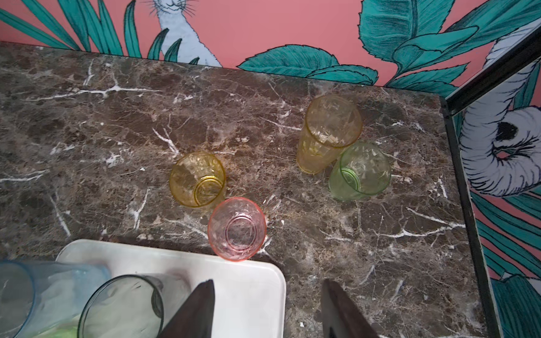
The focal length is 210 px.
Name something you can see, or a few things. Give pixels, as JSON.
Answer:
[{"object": "pink glass", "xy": [237, 227]}, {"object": "short green glass", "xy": [360, 171]}, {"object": "tall yellow glass", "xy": [329, 130]}, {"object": "amber glass", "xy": [198, 178]}]

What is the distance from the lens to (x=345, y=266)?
14.65 inches

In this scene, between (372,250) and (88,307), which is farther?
(372,250)

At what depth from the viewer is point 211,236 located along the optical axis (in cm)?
29.6

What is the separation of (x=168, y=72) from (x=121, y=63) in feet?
0.366

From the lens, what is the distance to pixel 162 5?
39.7 cm

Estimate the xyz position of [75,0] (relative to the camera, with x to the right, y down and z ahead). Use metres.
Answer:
(-0.375, -0.302, 0.396)

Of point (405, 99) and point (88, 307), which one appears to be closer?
point (88, 307)

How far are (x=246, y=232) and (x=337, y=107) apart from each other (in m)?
0.251

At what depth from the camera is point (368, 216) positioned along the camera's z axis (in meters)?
0.405

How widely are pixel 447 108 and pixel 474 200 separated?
0.213m

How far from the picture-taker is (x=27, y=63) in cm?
45.8

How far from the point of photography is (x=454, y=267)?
386 millimetres

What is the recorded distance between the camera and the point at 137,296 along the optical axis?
218 millimetres

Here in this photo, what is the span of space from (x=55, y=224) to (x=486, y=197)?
85.4 centimetres

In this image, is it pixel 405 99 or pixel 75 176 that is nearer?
pixel 75 176

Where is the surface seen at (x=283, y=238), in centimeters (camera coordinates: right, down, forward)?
(2.4, 11.9, 38.0)

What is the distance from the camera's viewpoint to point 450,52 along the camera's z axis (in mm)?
436
